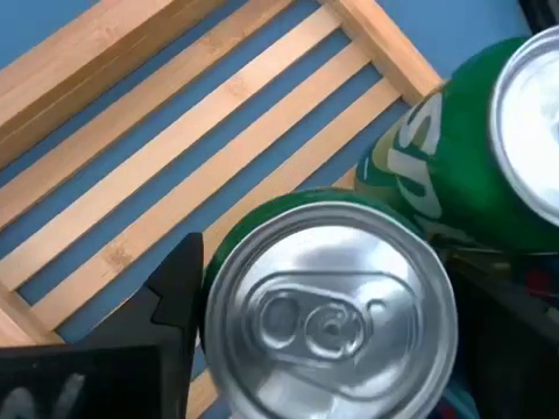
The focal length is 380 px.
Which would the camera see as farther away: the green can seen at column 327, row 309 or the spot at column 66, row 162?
the spot at column 66, row 162

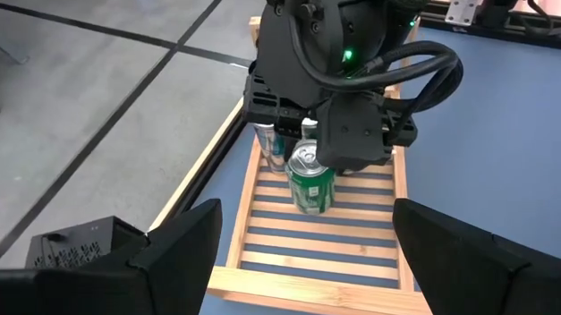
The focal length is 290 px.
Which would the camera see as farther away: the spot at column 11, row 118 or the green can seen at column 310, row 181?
the spot at column 11, row 118

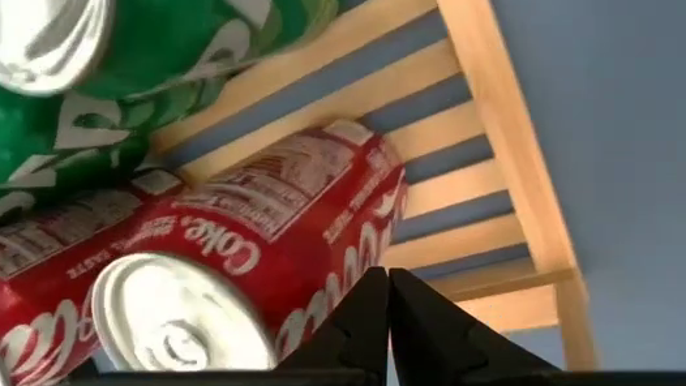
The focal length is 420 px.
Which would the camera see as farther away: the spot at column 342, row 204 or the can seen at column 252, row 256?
the spot at column 342, row 204

